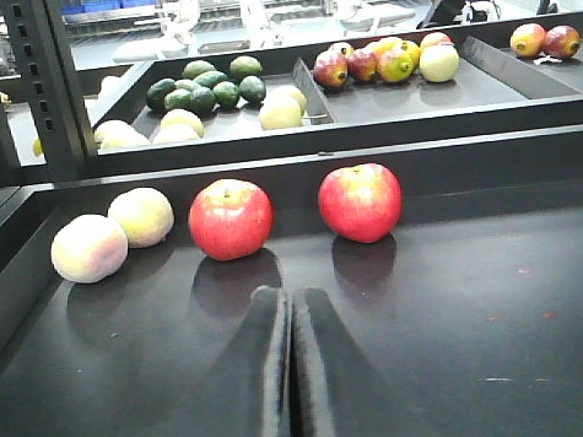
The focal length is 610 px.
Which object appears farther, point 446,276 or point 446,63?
point 446,63

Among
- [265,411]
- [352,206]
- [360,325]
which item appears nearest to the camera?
[265,411]

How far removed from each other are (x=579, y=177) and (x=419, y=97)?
47.9 cm

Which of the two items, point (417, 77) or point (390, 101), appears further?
point (417, 77)

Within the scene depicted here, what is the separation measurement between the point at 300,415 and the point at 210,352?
0.49 metres

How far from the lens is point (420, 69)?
1.42m

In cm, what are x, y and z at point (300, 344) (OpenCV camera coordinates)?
(0.1, 2.0, 9.9)

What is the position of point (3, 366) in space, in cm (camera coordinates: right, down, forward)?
(-27.4, 14.0, 59.0)

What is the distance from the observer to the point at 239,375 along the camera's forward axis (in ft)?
0.28

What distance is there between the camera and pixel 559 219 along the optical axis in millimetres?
729

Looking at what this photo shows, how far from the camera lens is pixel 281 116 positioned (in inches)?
41.00

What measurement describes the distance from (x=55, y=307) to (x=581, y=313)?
534mm

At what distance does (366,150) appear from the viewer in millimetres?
817

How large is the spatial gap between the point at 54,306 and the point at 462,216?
49.2cm

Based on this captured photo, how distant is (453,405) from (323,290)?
0.20 m

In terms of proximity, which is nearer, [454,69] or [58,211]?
[58,211]

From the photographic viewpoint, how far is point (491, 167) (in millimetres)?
813

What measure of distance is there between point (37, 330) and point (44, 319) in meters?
0.02

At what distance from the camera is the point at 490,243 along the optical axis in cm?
69.6

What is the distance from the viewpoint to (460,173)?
816 millimetres

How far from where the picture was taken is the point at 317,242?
74.7cm

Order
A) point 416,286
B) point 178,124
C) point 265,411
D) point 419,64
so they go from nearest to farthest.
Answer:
point 265,411 → point 416,286 → point 178,124 → point 419,64

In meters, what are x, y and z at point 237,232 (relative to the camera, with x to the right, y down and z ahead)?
(-0.062, 0.016, 0.688)
